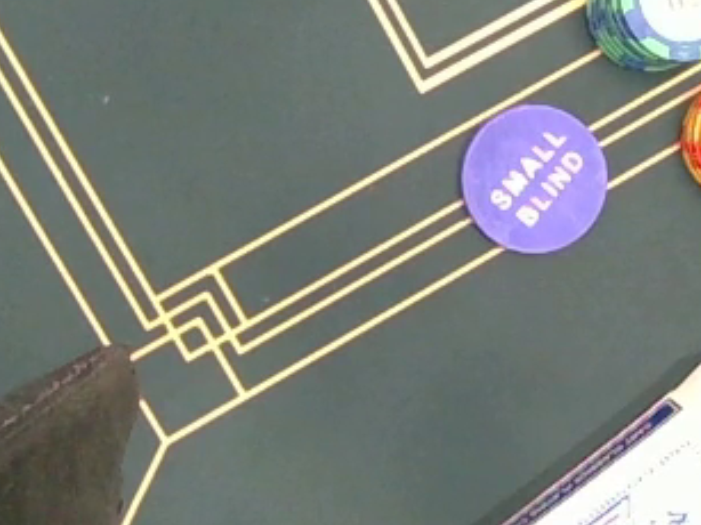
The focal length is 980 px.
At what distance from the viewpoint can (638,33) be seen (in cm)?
28.5

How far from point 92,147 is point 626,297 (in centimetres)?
17.4

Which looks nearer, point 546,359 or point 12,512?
point 12,512

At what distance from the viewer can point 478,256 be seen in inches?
12.29

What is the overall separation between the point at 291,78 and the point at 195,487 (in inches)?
5.12

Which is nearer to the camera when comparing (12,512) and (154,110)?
(12,512)

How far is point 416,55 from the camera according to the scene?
0.308 metres

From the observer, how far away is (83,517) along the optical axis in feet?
0.436

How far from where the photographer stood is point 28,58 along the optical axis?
0.306m

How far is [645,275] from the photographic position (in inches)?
12.35

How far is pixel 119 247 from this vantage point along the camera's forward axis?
310 millimetres

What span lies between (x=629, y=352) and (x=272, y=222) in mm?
122

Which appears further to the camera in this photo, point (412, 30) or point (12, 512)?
point (412, 30)

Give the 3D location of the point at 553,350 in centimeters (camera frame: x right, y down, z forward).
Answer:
(6.6, 2.8, 31.5)

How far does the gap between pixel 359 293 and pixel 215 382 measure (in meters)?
0.052

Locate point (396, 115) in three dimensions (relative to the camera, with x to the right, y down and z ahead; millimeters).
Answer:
(15, -47, 309)

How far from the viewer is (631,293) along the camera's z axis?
31.4 centimetres

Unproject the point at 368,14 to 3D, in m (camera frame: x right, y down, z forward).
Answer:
(0.006, -0.078, 0.306)

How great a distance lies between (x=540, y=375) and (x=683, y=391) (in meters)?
0.047

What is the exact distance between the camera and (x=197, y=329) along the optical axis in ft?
1.025

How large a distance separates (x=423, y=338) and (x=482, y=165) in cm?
5.8
